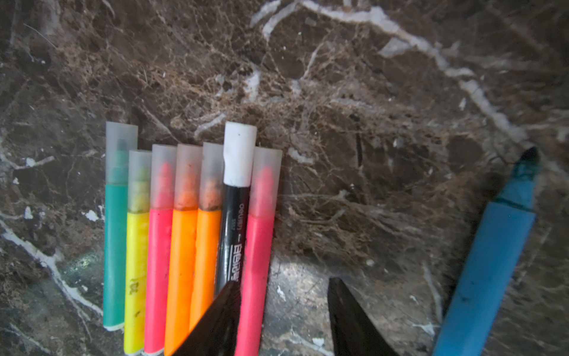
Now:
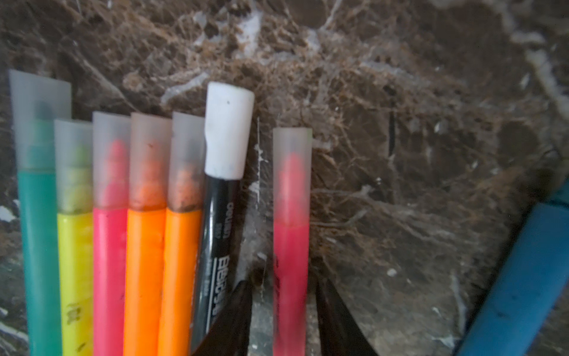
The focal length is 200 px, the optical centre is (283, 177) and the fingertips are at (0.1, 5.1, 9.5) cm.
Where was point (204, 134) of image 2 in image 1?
[223, 156]
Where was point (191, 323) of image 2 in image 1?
[214, 297]
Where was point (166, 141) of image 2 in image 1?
[199, 162]
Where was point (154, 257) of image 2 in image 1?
[189, 244]
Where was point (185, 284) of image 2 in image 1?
[210, 266]
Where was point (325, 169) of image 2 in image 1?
[310, 178]
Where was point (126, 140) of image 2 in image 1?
[173, 162]
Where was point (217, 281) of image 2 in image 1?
[233, 263]
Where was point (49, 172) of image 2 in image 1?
[124, 185]
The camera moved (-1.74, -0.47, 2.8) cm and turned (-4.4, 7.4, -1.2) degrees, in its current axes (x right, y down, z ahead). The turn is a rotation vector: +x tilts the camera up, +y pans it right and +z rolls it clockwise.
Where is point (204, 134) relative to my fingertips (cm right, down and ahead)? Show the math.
In image 1: (223, 156)
Lens distortion: small, but non-square pixels can throw off triangulation
Depth ~ 7.5 cm
Right of the camera = (x - centre x) * depth / focal length = (204 - 283) * 7.5 / 200 = -3.0 cm
Down from the camera = (y - centre y) * depth / focal length = (134 - 177) * 7.5 / 200 = -1.6 cm
Offset = (right, down, depth) - fingertips = (-3.0, -1.6, 7.5) - (0.1, 5.1, 9.5) = (-3.1, -6.7, -2.0) cm
Between the fingers? no
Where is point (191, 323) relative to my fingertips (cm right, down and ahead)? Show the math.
In image 1: (214, 297)
Lens distortion: small
Without the rotation = (214, 297) rotated by (4.4, -7.4, 1.2) degrees = (185, 281)
Shift in y = 281 - 323 = -42 px
Pixels from centre = 281 - 177 = 104 px
Depth = (focal length * move down - pixels from centre * move ahead) / shift = (200 * (-0.47) - 104 * 2.8) / (-42) = (-94 - 291.2) / (-42) = -385.2 / (-42) = 9.2 cm
Right of the camera ~ -4.2 cm
Down from the camera ~ 6.3 cm
Offset = (right, down, depth) - fingertips = (-4.2, 6.3, 9.2) - (0.1, 5.1, 9.5) = (-4.3, 1.2, -0.3) cm
Between the fingers? maybe
